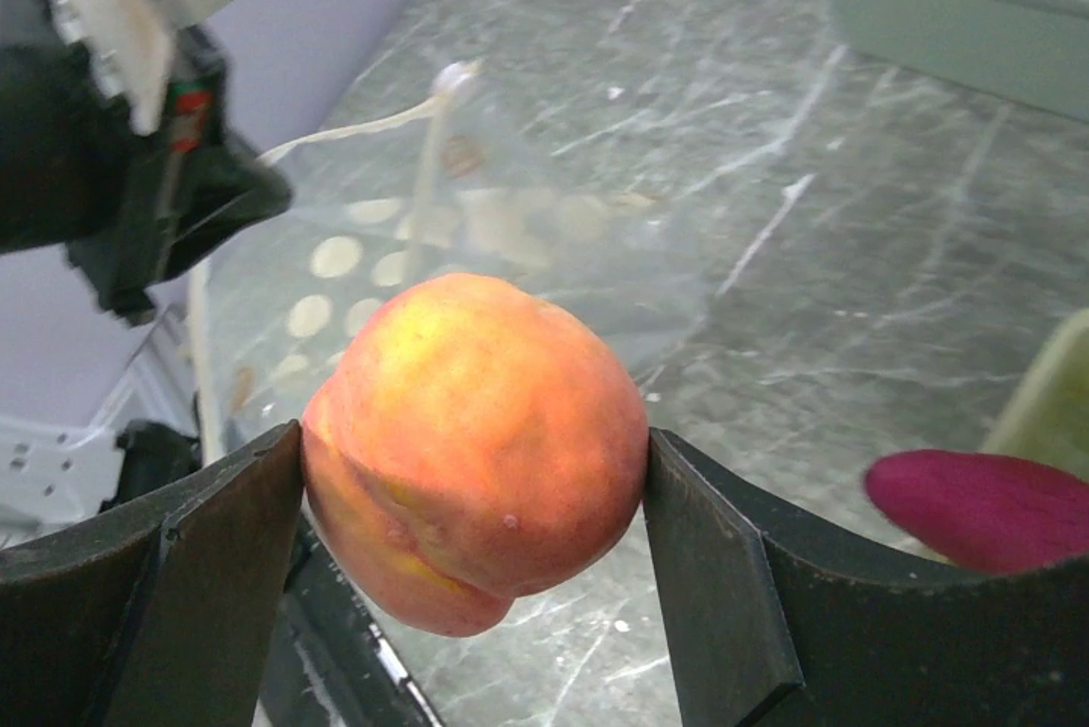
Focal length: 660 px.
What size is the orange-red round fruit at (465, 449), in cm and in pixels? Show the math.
Real span ~ 7.0 cm
Edges: (326, 547), (608, 350)
Span in the image = sqrt((608 - 326)**2 + (547 - 350)**2) = 344 px
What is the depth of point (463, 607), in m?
0.128
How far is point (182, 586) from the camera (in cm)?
8.8
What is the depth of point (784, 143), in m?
0.441
